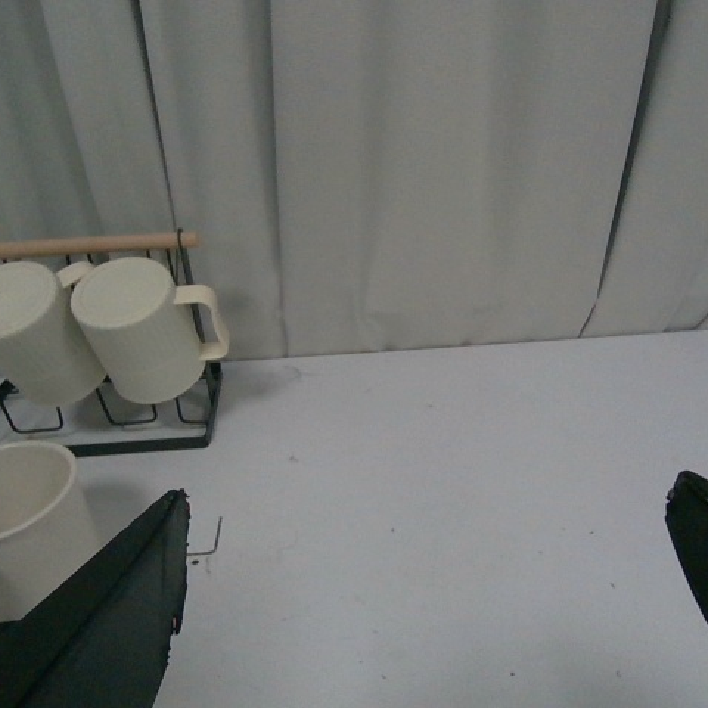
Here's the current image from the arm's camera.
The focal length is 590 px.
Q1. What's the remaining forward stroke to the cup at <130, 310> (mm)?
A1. 311 millimetres along the approach axis.

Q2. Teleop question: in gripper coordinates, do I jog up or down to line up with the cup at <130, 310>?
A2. Move down.

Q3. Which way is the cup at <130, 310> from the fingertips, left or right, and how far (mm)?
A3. Around 173 millimetres to the left.

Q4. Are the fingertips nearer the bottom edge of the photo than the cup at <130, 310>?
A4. Yes.

